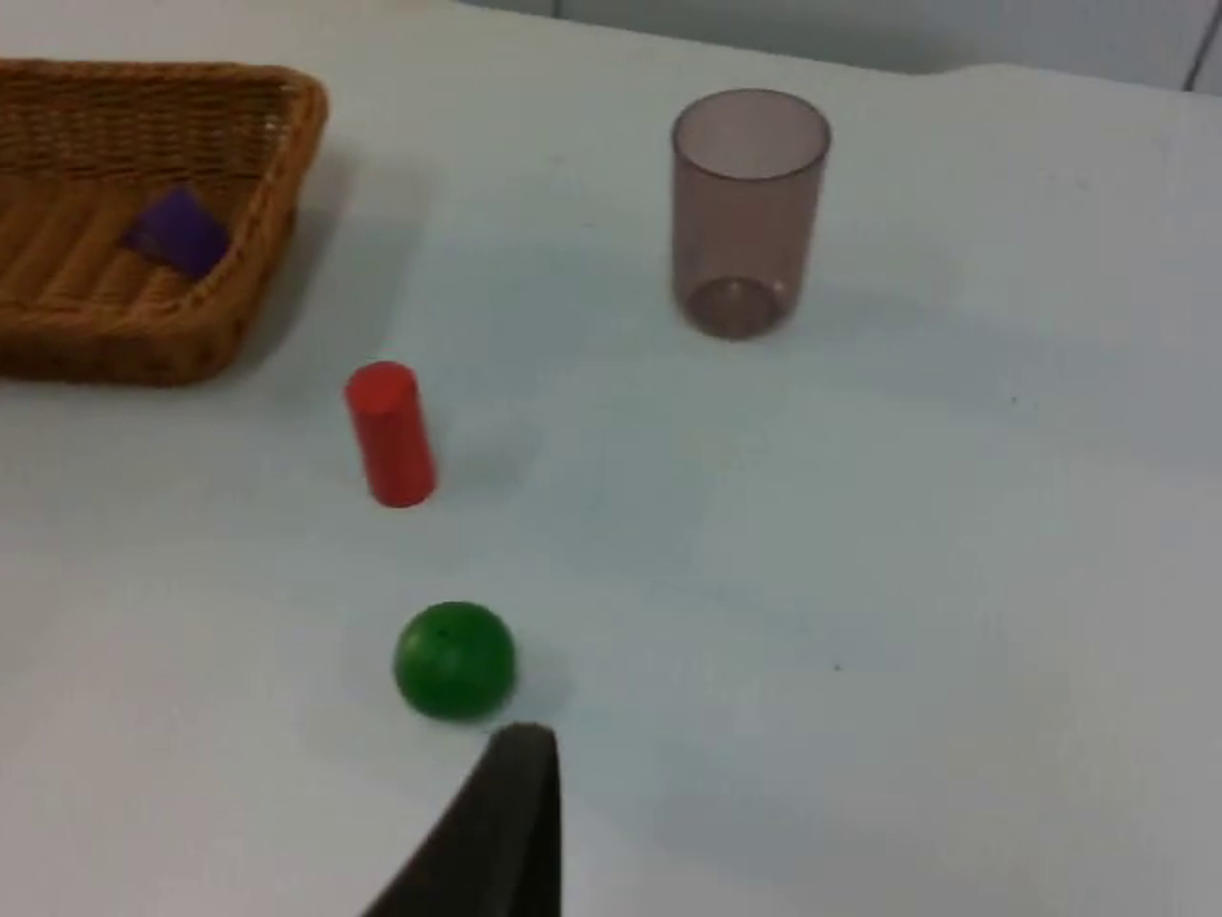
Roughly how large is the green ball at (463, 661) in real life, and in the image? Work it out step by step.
Actual span ≈ 4.3 cm
Opposite edges: (394, 661), (514, 661)
Span in pixels = 514 - 394 = 120 px
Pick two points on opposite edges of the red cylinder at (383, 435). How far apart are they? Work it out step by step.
Actual span ≈ 2.6 cm
Opposite edges: (359, 441), (422, 427)
Span in pixels = √((422 - 359)² + (441 - 427)²) = 65 px
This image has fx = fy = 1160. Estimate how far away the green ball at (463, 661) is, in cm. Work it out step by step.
Distance = focal length × actual span / span in pixels = 1160 × 4.3 / 120 = 41.6 cm
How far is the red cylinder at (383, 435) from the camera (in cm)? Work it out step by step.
Distance = focal length × actual span / span in pixels = 1160 × 2.6 / 65 = 46.4 cm
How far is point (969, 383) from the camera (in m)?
0.537
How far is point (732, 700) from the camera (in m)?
0.434
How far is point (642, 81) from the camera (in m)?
0.711
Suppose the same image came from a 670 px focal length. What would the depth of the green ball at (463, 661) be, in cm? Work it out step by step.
Distance = focal length × actual span / span in pixels = 670 × 4.3 / 120 = 24.0 cm
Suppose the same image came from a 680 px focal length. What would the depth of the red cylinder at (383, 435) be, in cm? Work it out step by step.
Distance = focal length × actual span / span in pixels = 680 × 2.6 / 65 = 27.2 cm
